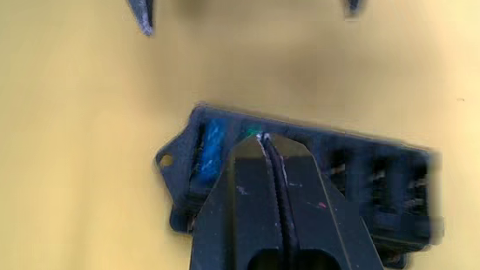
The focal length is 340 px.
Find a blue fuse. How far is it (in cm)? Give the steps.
Pixel: (209, 165)
Edge pixels: (205, 183), (218, 119)
Span in pixels = √((218 − 205)² + (183 − 119)²) = 65 px
Actual span ≈ 2.3 cm
Depth = focal length × actual span / span in pixels = 340 × 2.3 / 65 = 12.0 cm
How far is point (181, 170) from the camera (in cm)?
12.1
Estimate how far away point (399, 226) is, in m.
0.116
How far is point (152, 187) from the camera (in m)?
0.133
